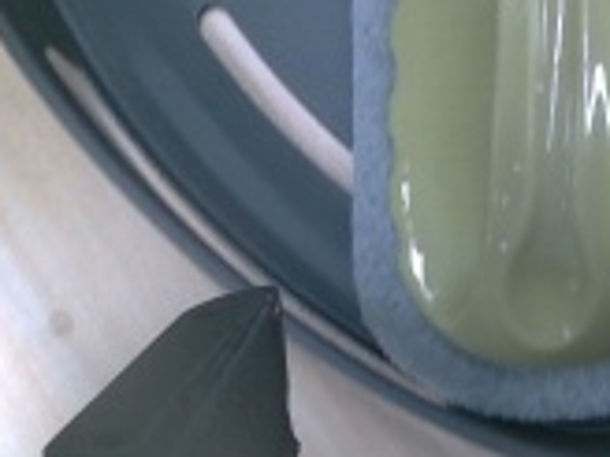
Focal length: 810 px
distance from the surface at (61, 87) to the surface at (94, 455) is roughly 119 millimeters
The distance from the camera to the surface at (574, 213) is 143 millimeters.
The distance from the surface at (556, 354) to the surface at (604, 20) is 62 millimeters.
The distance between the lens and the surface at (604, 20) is 140 millimeters.
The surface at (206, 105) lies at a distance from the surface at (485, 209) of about 81 millimeters.
